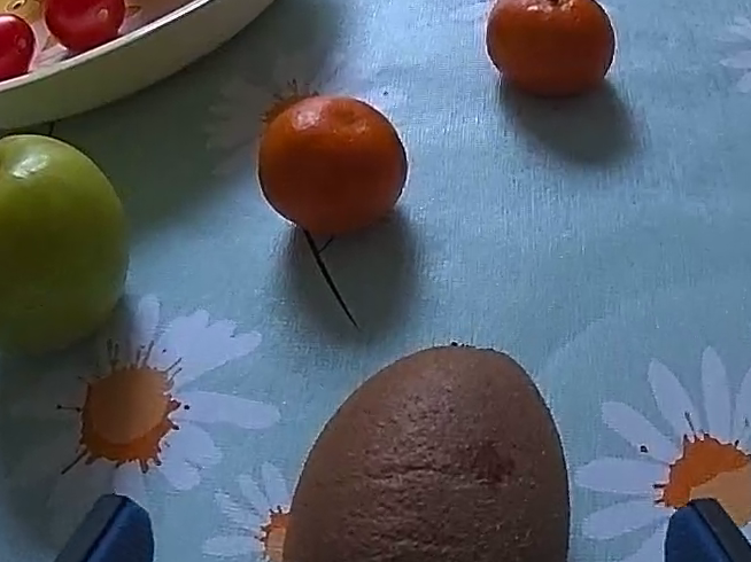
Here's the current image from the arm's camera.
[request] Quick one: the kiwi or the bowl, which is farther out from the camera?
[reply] The bowl
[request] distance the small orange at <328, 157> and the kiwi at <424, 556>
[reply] Approximately 9.6 centimetres
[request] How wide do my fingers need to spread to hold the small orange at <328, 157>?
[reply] Approximately 3.5 centimetres
